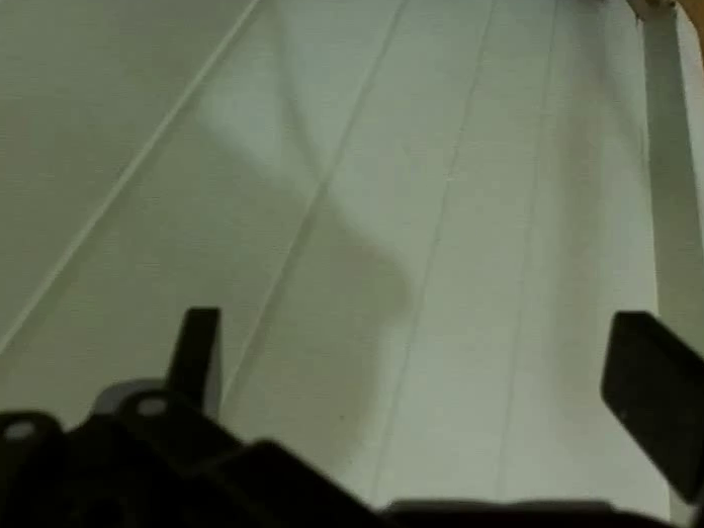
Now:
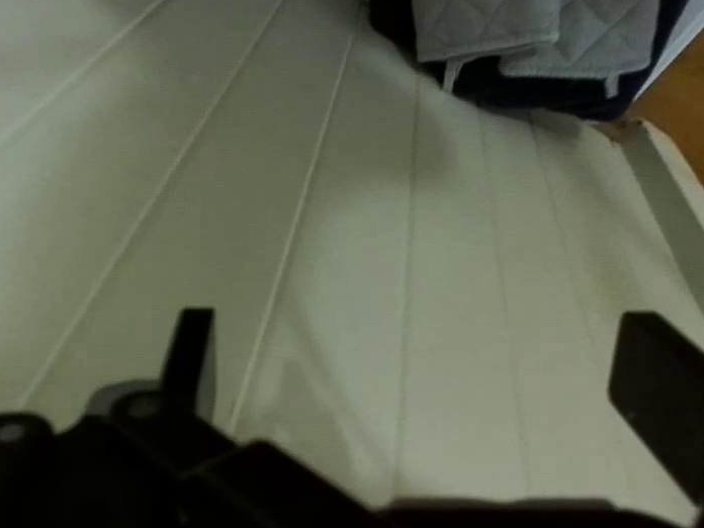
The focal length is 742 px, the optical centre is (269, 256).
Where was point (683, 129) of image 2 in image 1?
out of view
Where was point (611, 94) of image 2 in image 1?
out of view
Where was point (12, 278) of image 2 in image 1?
out of view
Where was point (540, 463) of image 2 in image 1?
[433, 308]
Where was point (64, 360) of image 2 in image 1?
out of view
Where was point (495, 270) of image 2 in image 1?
[460, 111]
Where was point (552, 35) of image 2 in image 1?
out of view
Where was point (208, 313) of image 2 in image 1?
on the gripper
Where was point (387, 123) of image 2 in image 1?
out of view
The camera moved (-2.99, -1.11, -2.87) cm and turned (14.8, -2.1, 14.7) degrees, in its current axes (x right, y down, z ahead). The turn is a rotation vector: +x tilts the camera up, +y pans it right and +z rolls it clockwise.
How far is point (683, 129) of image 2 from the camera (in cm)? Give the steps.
Same point in image 1: out of view, so can't triangulate
Depth by eye ≈ 103.7 cm
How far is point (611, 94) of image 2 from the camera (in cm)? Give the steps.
Same point in image 1: out of view, so can't triangulate
Depth by eye ≈ 80.4 cm
